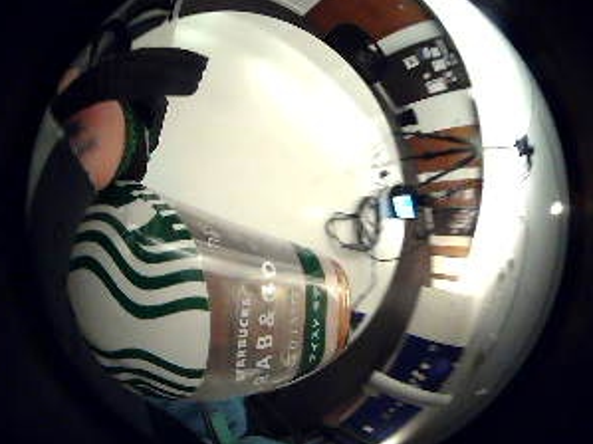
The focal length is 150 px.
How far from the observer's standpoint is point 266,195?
0.828ft

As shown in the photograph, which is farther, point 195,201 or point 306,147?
point 306,147

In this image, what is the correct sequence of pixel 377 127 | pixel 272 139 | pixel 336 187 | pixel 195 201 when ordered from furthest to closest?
pixel 377 127, pixel 336 187, pixel 272 139, pixel 195 201

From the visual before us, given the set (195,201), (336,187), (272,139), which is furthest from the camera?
(336,187)

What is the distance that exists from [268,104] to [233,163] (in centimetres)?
14.7

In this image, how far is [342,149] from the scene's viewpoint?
367 millimetres

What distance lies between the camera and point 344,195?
1.233ft

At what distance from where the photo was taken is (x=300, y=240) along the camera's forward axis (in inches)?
11.90

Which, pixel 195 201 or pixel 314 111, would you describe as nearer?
pixel 195 201

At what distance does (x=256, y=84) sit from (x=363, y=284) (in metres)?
0.61

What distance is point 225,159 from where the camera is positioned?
0.21m

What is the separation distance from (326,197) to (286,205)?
10.9 centimetres

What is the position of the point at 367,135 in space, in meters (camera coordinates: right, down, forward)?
(0.256, -0.305, 0.449)

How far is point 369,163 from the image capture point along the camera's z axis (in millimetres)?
445

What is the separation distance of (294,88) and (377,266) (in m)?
0.60

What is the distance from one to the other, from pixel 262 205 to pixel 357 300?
0.42m

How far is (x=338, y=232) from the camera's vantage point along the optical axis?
368 mm

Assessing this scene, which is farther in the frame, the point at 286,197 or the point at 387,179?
the point at 387,179

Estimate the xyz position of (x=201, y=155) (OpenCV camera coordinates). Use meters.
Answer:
(-0.143, -0.098, 0.187)

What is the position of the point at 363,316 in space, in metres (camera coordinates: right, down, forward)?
(0.229, 0.326, 0.437)

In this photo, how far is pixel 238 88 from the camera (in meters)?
0.20

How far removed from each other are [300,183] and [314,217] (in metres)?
0.08

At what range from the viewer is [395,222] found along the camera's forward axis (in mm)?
557
